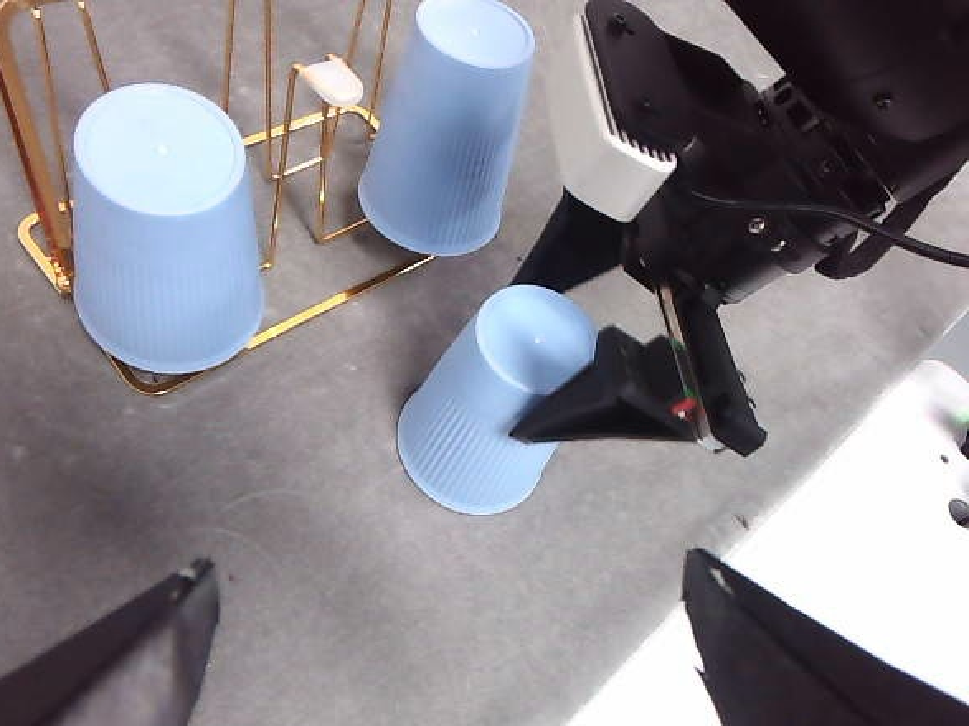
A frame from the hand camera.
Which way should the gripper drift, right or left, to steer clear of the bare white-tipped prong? right
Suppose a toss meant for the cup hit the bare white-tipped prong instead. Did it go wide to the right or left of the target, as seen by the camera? left
